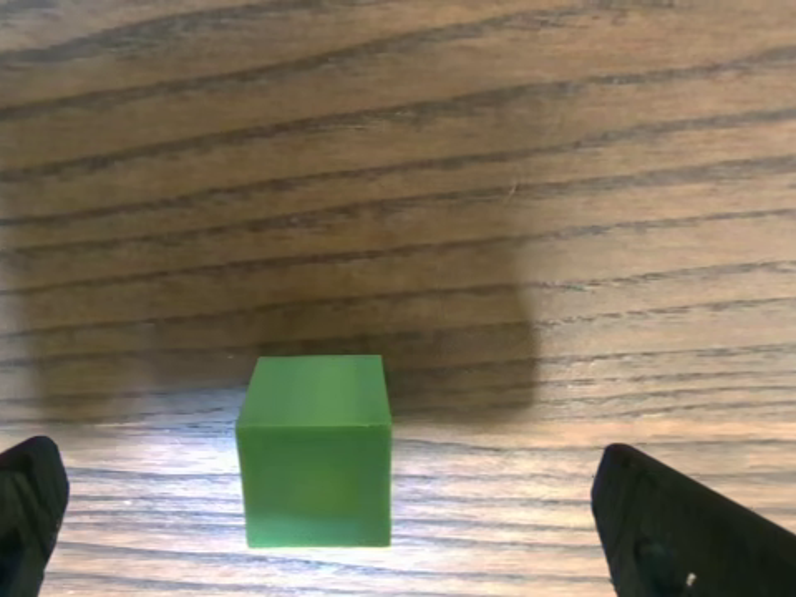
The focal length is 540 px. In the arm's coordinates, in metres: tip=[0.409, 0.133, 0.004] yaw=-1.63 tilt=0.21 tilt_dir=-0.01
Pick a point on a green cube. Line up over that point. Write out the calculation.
Green cube: at (315, 415)
Spot straight below the gripper: (327, 470)
Offset right in the picture ≈ -0.003 m
Offset up in the picture ≈ 0.013 m
Picture right, in the arm's axes = (cos(yaw), sin(yaw)) = (cos(-1.63), sin(-1.63)) = (-0.059, -0.998)
Picture up, in the arm's axes = (-sin(yaw), cos(yaw)) = (0.998, -0.059)
Move = offset right × picture right + offset up × picture up = -0.003 × (-0.059, -0.998) + 0.013 × (0.998, -0.059) = (0.013, 0.002) m
Goal = tip + move = (0.409, 0.133) + (0.013, 0.002) = (0.422, 0.135) m
Length of the move = √(0.013² + 0.002²) = 0.013 m
Lined up before moving (within 0.02 m)? 0.013 < 0.02, so yes
